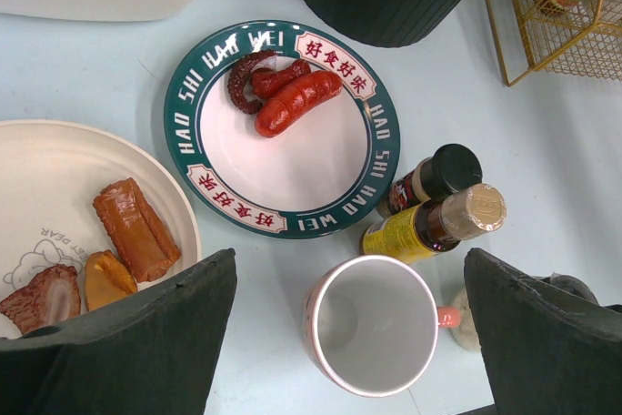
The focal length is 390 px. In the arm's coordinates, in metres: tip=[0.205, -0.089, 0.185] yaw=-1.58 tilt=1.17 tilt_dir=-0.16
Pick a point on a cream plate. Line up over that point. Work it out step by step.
Cream plate: at (41, 163)
Going straight down, the gripper lands at: (279, 290)
Error right in the picture ≈ -0.173 m
Error up in the picture ≈ 0.084 m
Picture right, in the arm's axes = (cos(yaw), sin(yaw)) = (cos(-1.58), sin(-1.58)) = (-0.009, -1.000)
Picture up, in the arm's axes = (-sin(yaw), cos(yaw)) = (1.000, -0.009)
Move = error right × picture right + error up × picture up = -0.173 × (-0.009, -1.000) + 0.084 × (1.000, -0.009) = (0.086, 0.172) m
New position = tip + move = (0.205, -0.089) + (0.086, 0.172) = (0.291, 0.083) m
Distance to move = √(0.086² + 0.172²) = 0.192 m
Lined up already (within 0.02 m)? 0.192 ≥ 0.02, so no
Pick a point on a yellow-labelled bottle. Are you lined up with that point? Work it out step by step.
Yellow-labelled bottle: at (424, 230)
Going straight down, the gripper lands at: (279, 290)
Error right in the picture ≈ 0.076 m
Error up in the picture ≈ 0.032 m
Picture right, in the arm's axes = (cos(yaw), sin(yaw)) = (cos(-1.58), sin(-1.58)) = (-0.009, -1.000)
Picture up, in the arm's axes = (-sin(yaw), cos(yaw)) = (1.000, -0.009)
Move = error right × picture right + error up × picture up = 0.076 × (-0.009, -1.000) + 0.032 × (1.000, -0.009) = (0.031, -0.076) m
New position = tip + move = (0.205, -0.089) + (0.031, -0.076) = (0.236, -0.165) m
Distance to move = √(0.031² + (-0.076)²) = 0.082 m
Lined up (within 0.02 m)? 0.082 ≥ 0.02, so no
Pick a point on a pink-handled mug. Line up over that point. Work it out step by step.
Pink-handled mug: at (374, 318)
Going straight down, the gripper lands at: (279, 290)
Error right in the picture ≈ 0.067 m
Error up in the picture ≈ -0.022 m
Picture right, in the arm's axes = (cos(yaw), sin(yaw)) = (cos(-1.58), sin(-1.58)) = (-0.009, -1.000)
Picture up, in the arm's axes = (-sin(yaw), cos(yaw)) = (1.000, -0.009)
Move = error right × picture right + error up × picture up = 0.067 × (-0.009, -1.000) + (-0.022) × (1.000, -0.009) = (-0.023, -0.067) m
New position = tip + move = (0.205, -0.089) + (-0.023, -0.067) = (0.182, -0.156) m
Distance to move = √((-0.023)² + (-0.067)²) = 0.071 m
Lined up already (within 0.02 m)? 0.071 ≥ 0.02, so no
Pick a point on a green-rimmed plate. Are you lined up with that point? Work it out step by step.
Green-rimmed plate: at (293, 185)
Going straight down, the gripper lands at: (279, 290)
Error right in the picture ≈ 0.007 m
Error up in the picture ≈ 0.088 m
Picture right, in the arm's axes = (cos(yaw), sin(yaw)) = (cos(-1.58), sin(-1.58)) = (-0.009, -1.000)
Picture up, in the arm's axes = (-sin(yaw), cos(yaw)) = (1.000, -0.009)
Move = error right × picture right + error up × picture up = 0.007 × (-0.009, -1.000) + 0.088 × (1.000, -0.009) = (0.088, -0.008) m
New position = tip + move = (0.205, -0.089) + (0.088, -0.008) = (0.293, -0.097) m
Distance to move = √(0.088² + (-0.008)²) = 0.088 m
Lined up (within 0.02 m)? 0.088 ≥ 0.02, so no
